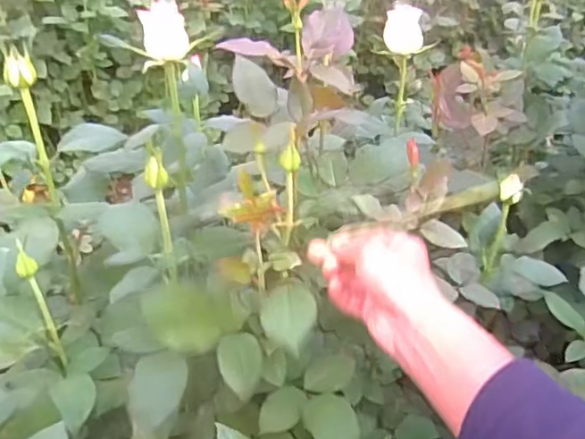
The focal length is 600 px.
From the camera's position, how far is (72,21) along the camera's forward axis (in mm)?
1397

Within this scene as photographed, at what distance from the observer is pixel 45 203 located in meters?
0.62

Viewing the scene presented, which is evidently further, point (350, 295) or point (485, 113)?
point (485, 113)

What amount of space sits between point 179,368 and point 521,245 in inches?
20.30

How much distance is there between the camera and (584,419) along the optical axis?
1.090 ft

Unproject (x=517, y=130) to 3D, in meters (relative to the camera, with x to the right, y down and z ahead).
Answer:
(0.329, -0.128, 0.838)

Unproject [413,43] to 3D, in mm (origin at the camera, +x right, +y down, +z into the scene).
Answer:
(154, -223, 730)

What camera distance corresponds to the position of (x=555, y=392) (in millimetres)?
345

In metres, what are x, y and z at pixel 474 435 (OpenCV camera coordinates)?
(0.110, 0.130, 0.364)

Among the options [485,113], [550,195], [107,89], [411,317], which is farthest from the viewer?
[107,89]

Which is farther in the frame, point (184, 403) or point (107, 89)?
point (107, 89)

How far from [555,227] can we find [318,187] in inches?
15.67

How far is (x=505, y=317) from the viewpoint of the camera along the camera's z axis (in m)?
0.94

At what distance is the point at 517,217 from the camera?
3.064ft

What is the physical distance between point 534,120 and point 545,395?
64.2 cm

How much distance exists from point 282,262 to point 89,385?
0.22m

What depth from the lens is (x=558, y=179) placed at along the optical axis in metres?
0.99

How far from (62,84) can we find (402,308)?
4.463ft

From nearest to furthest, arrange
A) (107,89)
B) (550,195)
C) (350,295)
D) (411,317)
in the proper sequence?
(411,317) < (350,295) < (550,195) < (107,89)

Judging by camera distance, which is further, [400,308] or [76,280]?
[76,280]

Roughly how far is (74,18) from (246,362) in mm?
1154

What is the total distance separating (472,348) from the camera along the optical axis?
38.6 cm

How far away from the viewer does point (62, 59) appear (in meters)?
1.44
